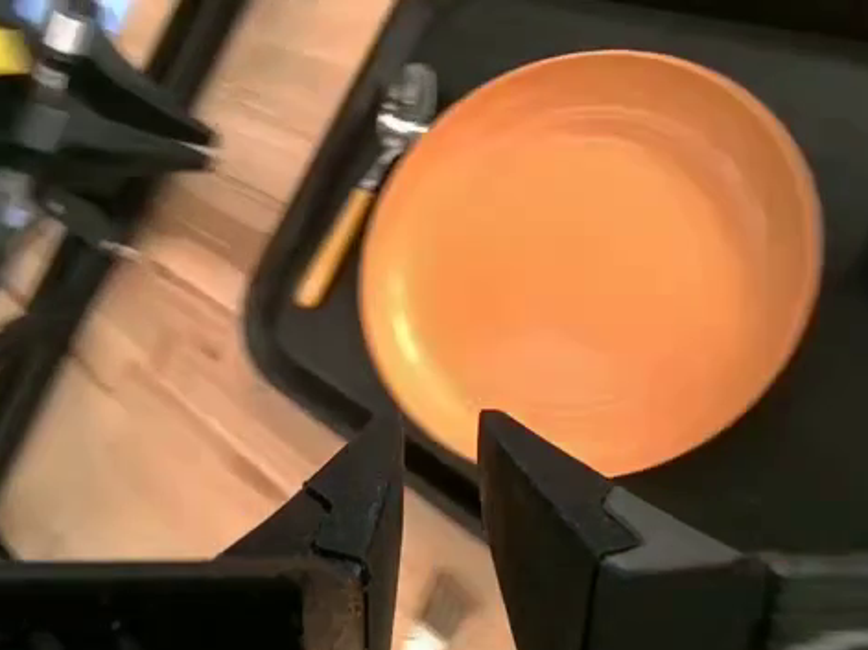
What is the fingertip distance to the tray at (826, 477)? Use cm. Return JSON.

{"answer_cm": 27.3}

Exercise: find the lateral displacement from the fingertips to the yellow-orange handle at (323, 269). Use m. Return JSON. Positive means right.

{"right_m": -0.061}

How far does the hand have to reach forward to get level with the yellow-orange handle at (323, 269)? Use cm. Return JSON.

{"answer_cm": 34.2}

